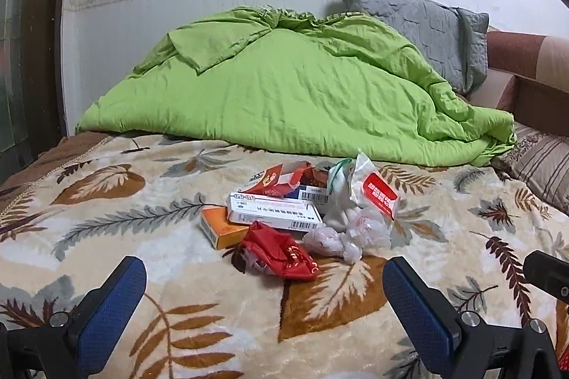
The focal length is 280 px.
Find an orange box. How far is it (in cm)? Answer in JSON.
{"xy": [219, 232], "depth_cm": 30.0}
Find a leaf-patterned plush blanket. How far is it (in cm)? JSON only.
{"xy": [185, 352], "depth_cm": 18.0}
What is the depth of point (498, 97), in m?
0.782
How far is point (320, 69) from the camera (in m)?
0.748
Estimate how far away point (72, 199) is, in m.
0.365
